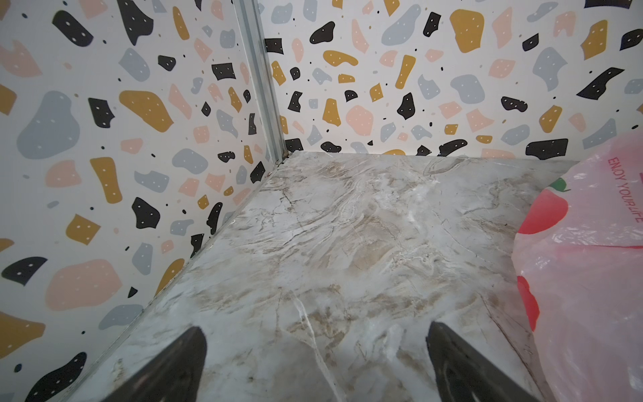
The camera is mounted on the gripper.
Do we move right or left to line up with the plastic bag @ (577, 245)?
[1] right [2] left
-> [1]
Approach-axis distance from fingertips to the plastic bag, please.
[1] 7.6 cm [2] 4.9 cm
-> [1]
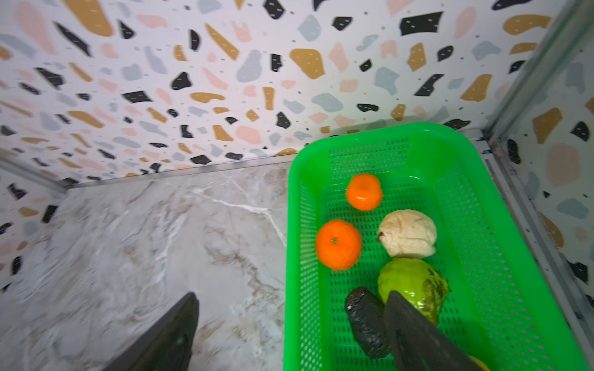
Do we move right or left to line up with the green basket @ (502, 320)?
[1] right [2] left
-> [1]
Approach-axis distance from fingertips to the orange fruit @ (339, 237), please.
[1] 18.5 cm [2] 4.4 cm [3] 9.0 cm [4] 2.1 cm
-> [1]
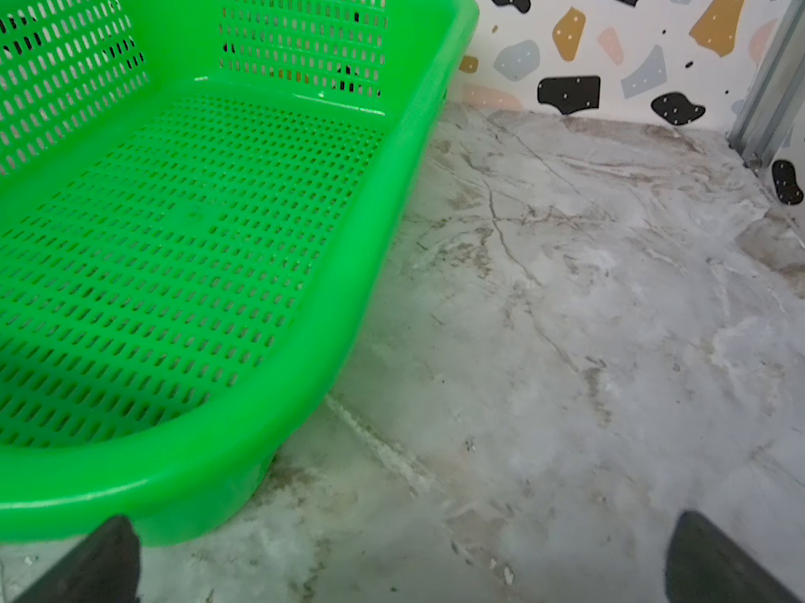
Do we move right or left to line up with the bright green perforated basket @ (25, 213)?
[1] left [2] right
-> [1]
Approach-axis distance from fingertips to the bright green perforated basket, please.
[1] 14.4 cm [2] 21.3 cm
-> [2]
